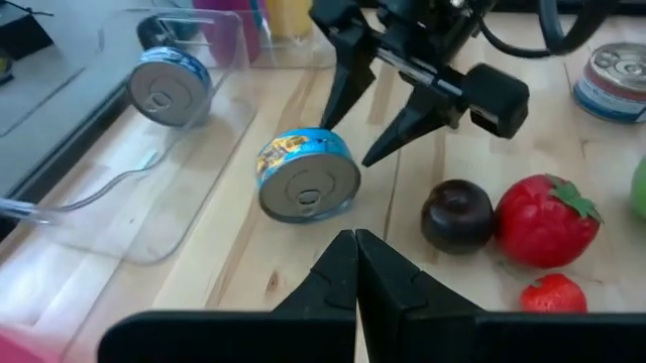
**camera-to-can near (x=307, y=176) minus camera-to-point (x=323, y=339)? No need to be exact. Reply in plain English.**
Close to 9 in.

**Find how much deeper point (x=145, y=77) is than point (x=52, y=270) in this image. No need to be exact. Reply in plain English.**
2 in.

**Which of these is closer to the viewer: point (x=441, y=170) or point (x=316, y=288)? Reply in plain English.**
That's point (x=316, y=288).

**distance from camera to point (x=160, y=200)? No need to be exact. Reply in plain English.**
That's 13 in.

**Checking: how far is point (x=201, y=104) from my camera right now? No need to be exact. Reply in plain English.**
About 15 in.

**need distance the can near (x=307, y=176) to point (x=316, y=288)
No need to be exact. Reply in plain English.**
roughly 8 in

